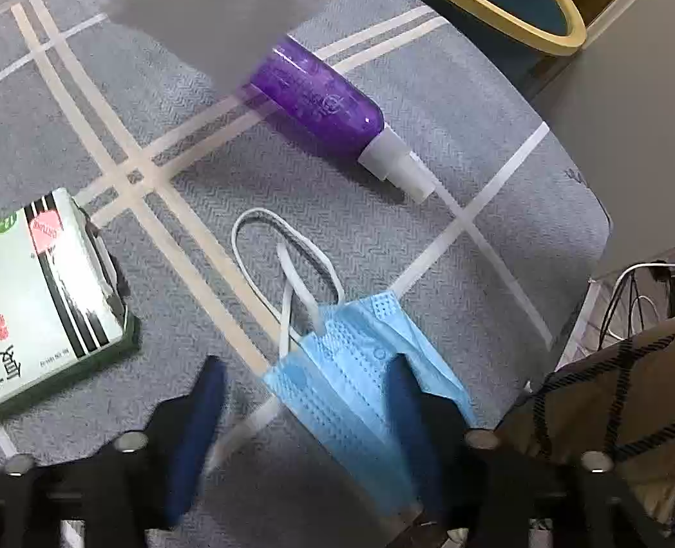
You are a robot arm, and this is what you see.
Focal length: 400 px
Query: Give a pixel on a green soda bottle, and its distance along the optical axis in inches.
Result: Green soda bottle not visible.
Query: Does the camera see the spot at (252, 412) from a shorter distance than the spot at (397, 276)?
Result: Yes.
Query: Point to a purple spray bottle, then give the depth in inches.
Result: (321, 99), 6.7 inches
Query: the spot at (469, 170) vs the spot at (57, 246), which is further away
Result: The spot at (469, 170).
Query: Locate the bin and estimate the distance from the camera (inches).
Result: (521, 2), 14.3 inches
